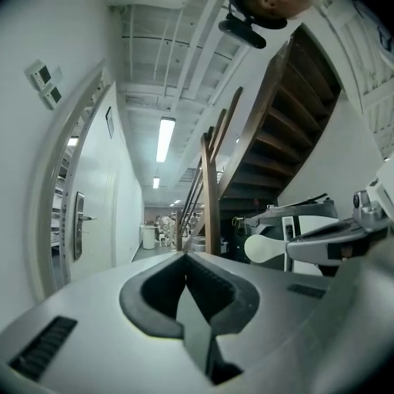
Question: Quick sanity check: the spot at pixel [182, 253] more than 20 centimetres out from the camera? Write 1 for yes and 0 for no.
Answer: 0

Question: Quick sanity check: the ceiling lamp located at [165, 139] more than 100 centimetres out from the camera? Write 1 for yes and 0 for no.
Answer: 1

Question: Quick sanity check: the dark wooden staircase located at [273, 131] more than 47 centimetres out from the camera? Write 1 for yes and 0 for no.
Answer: 1

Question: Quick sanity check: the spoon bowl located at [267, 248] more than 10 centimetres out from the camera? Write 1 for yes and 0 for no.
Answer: 1

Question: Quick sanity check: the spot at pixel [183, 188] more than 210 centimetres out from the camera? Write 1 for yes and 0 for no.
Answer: 1

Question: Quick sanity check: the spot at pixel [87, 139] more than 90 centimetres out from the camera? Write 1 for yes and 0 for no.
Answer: 0

